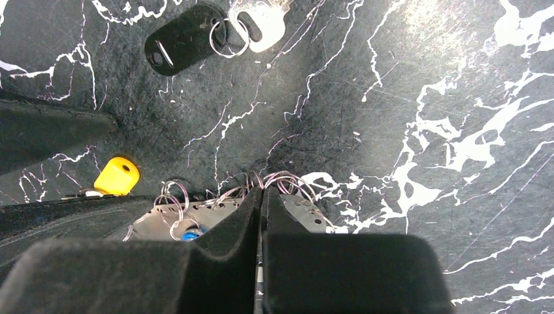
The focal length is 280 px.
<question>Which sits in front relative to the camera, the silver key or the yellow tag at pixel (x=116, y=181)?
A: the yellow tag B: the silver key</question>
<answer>B</answer>
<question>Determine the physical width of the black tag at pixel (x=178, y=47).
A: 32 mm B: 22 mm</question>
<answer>B</answer>
